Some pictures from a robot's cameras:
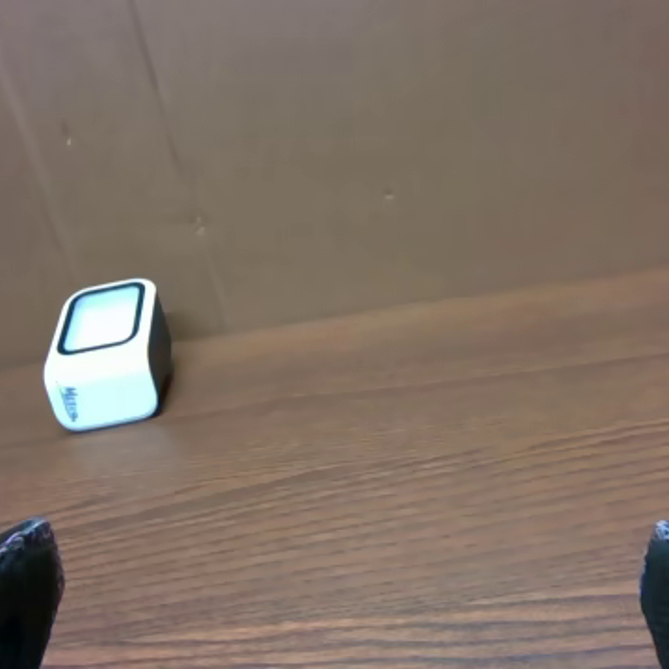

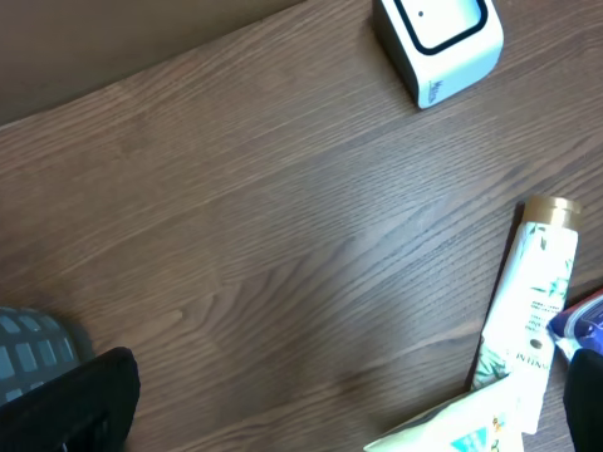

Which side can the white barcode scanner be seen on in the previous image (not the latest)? left
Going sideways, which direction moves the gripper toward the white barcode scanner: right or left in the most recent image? right
